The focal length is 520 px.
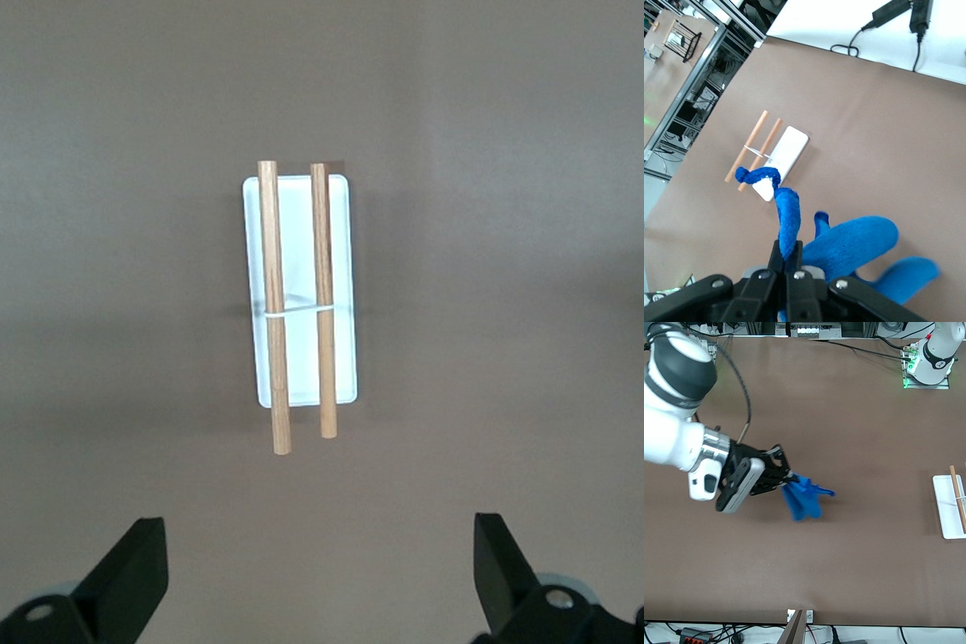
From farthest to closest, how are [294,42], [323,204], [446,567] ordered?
[446,567] > [294,42] > [323,204]

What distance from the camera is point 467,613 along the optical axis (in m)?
0.611

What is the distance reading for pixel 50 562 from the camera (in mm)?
589

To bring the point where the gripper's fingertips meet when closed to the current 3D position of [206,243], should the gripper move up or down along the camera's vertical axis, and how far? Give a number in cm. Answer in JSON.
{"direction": "up", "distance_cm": 14.4}

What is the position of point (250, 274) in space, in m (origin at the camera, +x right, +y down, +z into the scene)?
(-0.072, -0.048, 0.536)

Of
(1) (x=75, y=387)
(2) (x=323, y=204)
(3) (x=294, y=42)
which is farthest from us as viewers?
(1) (x=75, y=387)

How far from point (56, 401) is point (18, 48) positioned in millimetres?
348

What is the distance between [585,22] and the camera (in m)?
0.514

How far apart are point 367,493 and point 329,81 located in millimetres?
441

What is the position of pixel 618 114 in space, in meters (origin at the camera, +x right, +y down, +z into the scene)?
(0.312, -0.219, 0.528)

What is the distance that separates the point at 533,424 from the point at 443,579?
0.213m

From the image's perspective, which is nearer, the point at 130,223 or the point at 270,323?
the point at 270,323

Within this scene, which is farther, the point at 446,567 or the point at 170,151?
the point at 446,567

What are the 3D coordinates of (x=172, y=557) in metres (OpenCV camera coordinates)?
(-0.168, 0.265, 0.591)

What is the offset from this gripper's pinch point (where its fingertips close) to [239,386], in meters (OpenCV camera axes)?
(-0.088, 0.004, 0.400)

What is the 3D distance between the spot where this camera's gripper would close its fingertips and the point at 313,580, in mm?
496

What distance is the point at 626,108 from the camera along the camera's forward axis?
527mm

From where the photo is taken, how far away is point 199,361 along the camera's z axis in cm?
55.9

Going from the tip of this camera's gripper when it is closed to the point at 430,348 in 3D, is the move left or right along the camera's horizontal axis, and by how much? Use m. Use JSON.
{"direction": "right", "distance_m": 0.118}

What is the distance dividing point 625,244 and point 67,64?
0.600 m

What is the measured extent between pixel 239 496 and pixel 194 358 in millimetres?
163

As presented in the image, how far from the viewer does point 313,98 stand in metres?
0.521

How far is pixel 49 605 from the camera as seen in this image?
107 millimetres

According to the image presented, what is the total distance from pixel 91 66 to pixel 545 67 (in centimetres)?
45.2

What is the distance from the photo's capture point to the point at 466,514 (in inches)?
23.31

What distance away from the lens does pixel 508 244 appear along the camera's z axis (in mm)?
546

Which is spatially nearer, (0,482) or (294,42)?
(294,42)
